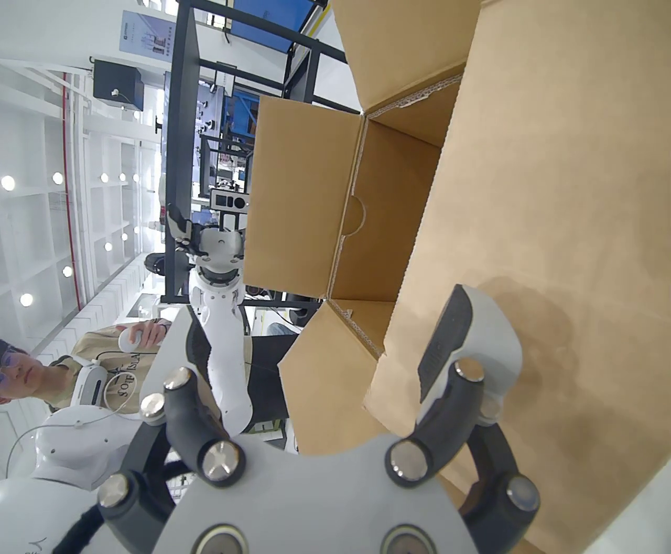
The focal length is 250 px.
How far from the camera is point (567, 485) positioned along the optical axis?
92mm

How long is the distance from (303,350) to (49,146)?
5.446m

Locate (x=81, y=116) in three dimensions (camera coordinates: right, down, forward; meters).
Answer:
(-3.698, -2.575, 3.553)

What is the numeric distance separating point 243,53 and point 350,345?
153.75 inches

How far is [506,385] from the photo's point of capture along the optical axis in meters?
0.075

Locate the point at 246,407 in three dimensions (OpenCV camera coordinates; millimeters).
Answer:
(-167, 272, 554)

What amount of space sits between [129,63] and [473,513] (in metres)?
4.122

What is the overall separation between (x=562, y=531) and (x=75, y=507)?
0.474 meters

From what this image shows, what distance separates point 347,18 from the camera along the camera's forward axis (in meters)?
0.218

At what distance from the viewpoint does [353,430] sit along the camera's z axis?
212mm

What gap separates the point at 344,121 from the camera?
0.291 metres

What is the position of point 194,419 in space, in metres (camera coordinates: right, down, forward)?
(-0.033, 0.036, 0.066)

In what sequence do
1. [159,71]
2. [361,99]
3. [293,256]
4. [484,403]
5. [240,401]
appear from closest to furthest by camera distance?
[484,403], [361,99], [293,256], [240,401], [159,71]

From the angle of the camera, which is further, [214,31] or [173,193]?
[214,31]

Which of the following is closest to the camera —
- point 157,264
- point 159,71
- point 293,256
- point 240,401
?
point 293,256

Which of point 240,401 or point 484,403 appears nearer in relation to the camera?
point 484,403

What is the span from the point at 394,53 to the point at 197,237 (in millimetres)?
310

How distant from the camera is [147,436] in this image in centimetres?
7.0

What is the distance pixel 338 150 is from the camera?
0.300 m

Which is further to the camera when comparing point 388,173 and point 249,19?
point 249,19

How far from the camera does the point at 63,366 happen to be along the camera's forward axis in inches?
28.72

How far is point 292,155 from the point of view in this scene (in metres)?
0.305
